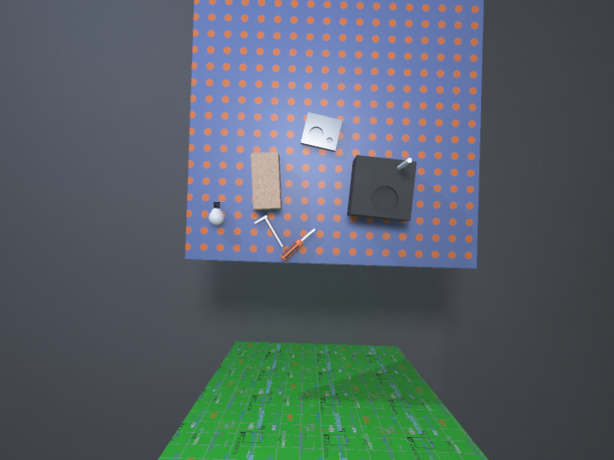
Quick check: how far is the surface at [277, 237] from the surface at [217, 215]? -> 4.8 inches
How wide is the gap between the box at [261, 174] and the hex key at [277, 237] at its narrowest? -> 0.3 inches
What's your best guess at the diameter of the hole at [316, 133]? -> 1.1 inches
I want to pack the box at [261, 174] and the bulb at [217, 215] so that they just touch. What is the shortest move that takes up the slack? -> 2.4 inches
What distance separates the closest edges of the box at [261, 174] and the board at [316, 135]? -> 1.9 inches
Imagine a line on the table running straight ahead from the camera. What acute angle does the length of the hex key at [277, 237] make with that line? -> 31 degrees
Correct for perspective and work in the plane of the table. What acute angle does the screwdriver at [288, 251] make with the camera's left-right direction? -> 42 degrees
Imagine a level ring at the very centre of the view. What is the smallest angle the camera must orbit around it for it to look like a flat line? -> 89 degrees
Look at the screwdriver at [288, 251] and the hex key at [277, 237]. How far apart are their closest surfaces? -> 0.3 inches
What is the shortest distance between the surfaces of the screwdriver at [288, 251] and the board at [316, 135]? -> 6.2 inches
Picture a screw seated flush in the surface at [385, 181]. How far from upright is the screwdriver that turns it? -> 1 degree
